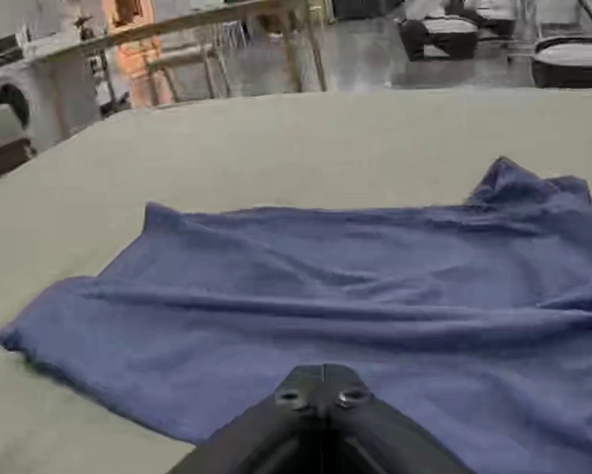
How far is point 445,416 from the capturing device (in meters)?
0.258

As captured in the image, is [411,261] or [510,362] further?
[411,261]

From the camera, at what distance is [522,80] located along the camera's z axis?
2.565 m

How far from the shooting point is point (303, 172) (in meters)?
0.650

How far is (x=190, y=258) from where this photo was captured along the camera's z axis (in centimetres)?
47.7

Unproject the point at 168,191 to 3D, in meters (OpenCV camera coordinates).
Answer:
(-0.211, -0.072, 0.670)

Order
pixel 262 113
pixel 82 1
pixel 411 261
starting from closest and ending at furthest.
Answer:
pixel 411 261, pixel 262 113, pixel 82 1

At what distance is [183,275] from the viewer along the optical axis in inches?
17.73

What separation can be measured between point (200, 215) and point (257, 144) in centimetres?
29.1

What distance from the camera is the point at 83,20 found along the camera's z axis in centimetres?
345.6

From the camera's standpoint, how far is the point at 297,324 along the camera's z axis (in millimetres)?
356

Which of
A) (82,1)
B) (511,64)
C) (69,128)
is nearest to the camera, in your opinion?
(69,128)

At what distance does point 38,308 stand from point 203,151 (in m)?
0.489

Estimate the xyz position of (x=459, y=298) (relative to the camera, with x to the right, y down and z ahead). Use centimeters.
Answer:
(14.2, 5.6, 34.8)

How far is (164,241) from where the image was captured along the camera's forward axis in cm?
52.3

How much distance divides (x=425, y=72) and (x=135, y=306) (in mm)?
3307

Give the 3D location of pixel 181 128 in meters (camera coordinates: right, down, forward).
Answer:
(-0.290, -0.267, 1.007)

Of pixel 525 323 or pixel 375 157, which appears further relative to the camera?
pixel 375 157

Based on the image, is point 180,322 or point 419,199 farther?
point 419,199

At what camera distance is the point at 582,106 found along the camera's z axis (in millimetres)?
742

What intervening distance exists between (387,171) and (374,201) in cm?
9.4

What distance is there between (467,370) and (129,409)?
26.0cm

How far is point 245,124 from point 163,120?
0.322 metres
